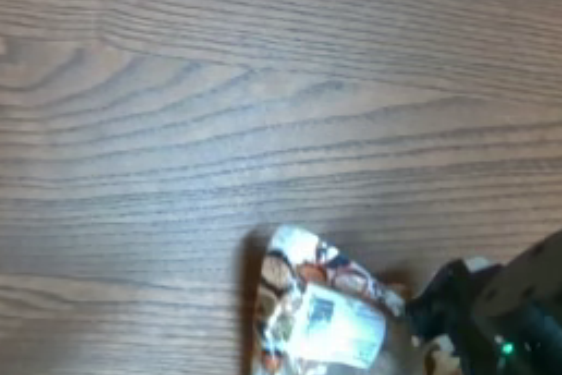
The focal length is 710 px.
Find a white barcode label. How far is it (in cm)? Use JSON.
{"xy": [340, 323], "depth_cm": 38.9}
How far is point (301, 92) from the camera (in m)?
0.405
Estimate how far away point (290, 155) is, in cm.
40.6
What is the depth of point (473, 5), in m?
0.427
